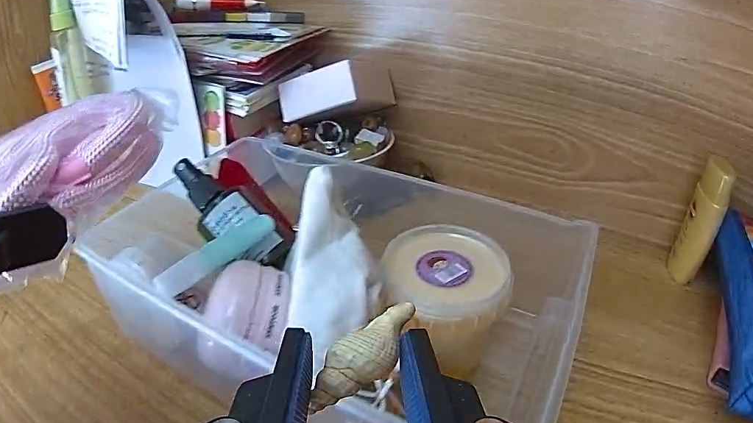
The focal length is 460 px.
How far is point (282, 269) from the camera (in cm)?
24.5
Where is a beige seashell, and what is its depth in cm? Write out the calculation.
Location: (364, 355)
Edge pixels: (347, 334), (376, 381)
Size in the image = sqrt((376 - 347)^2 + (381 - 334)^2) = 55 px
Real size ≈ 1.5 cm
Depth = focal length * real size / size in the image = 460 * 1.5 / 55 = 12.5 cm
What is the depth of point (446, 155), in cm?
40.3
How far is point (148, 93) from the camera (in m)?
0.366
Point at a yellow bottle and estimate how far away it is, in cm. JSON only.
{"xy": [712, 196], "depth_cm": 25.3}
